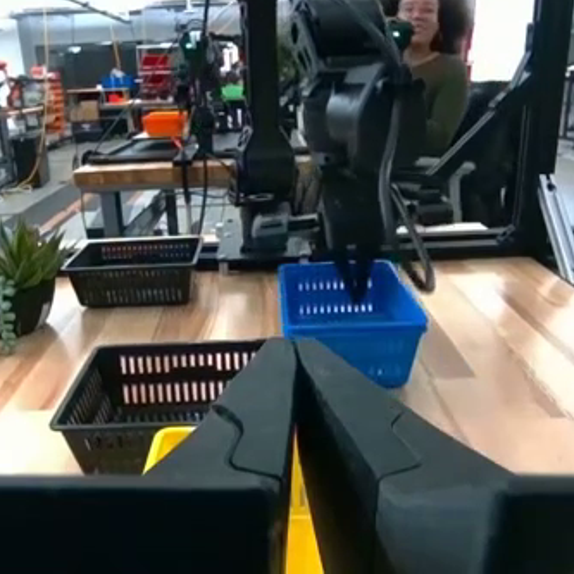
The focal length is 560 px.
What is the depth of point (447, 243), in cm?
77.3
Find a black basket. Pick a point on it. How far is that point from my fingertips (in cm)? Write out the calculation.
Where the fingertips would meet: pixel (302, 365), depth ≈ 11.0 cm
Black basket: pixel (130, 273), depth ≈ 63.8 cm
Ahead = object depth - fingertip depth = 63.8 - 11.0 = 52.8 cm
Right of the fingertips ≈ -14.8 cm
Down from the fingertips ≈ -1.3 cm
Distance = sqrt(ahead^2 + right^2 + down^2) = sqrt(52.8^2 + (-14.8)^2 + (-1.3)^2) = 54.9 cm
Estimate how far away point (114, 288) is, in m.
0.646
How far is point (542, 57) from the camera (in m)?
0.684
